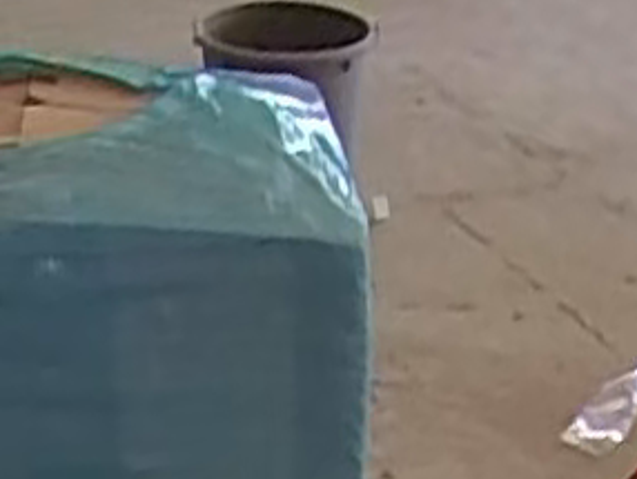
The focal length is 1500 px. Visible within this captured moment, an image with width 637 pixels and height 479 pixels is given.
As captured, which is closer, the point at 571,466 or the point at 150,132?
the point at 150,132

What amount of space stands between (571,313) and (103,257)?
4.625ft

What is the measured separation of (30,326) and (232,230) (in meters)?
0.135

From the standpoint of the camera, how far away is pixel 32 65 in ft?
3.572

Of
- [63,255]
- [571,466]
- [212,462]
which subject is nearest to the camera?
[63,255]

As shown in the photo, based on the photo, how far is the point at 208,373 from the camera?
0.942 metres

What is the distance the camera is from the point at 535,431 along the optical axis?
1.875 m

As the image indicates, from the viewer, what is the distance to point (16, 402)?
3.003 feet

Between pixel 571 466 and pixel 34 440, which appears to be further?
pixel 571 466

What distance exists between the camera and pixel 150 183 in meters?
0.906

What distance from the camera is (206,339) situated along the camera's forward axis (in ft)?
3.053

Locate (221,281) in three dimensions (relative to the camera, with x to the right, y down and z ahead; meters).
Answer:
(-0.059, 0.026, 0.918)

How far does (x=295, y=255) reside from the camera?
0.924m

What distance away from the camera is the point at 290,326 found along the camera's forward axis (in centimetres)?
94.4

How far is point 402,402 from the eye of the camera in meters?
1.885

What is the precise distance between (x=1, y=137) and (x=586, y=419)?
3.510 ft

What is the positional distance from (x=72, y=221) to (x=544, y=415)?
45.18 inches

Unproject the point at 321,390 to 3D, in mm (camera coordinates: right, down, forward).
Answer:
(2, 99, 976)

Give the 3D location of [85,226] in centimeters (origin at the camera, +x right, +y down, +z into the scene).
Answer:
(-13.6, -0.8, 87.8)

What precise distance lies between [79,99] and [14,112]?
0.159ft

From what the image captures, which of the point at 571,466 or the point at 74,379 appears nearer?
the point at 74,379

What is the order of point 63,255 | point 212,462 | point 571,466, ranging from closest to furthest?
point 63,255
point 212,462
point 571,466
